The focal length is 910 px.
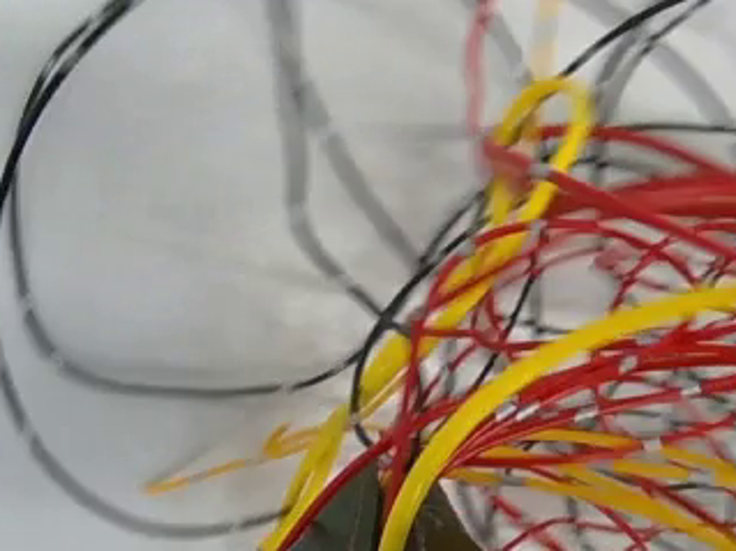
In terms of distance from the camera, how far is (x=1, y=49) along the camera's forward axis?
0.189 metres

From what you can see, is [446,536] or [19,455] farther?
[19,455]

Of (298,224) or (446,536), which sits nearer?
(446,536)

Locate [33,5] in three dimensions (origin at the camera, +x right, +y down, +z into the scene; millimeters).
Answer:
(-69, -54, 191)

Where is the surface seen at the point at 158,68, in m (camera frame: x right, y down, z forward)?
(-0.045, -0.043, 0.195)

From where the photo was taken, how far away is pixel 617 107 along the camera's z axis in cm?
21.7

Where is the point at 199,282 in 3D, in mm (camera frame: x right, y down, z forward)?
(-38, 2, 197)

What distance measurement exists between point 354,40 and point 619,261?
0.260 ft

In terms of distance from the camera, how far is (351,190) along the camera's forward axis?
8.02 inches

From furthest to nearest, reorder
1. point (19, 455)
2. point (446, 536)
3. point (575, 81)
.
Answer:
point (575, 81) → point (19, 455) → point (446, 536)

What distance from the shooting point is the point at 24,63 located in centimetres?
19.0

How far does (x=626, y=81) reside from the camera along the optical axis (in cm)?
21.7

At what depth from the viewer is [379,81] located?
205 millimetres

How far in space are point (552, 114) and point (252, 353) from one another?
88 mm

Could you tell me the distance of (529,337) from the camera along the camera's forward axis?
0.214 meters

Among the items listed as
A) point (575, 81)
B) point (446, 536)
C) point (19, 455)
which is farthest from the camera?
point (575, 81)

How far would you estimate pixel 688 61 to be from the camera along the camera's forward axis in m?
0.220

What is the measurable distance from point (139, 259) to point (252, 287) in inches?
0.96

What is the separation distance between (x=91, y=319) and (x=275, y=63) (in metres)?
0.068

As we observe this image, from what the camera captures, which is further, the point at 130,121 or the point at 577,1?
the point at 577,1

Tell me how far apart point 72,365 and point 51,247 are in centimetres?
2.5

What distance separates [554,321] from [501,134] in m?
0.045

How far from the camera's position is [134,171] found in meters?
0.194
